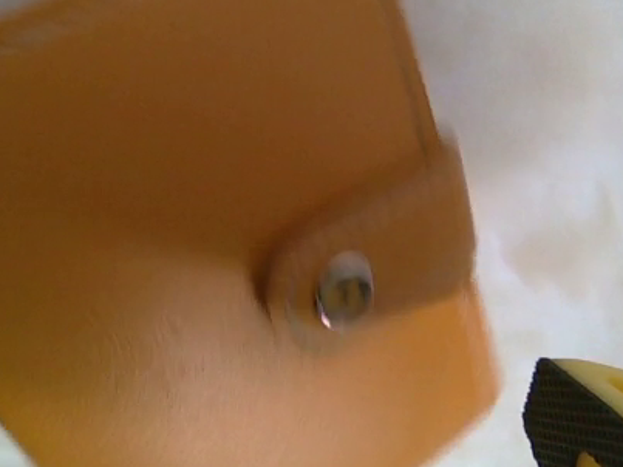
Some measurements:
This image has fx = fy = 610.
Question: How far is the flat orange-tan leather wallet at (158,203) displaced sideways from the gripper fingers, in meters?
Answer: 0.013 to the left

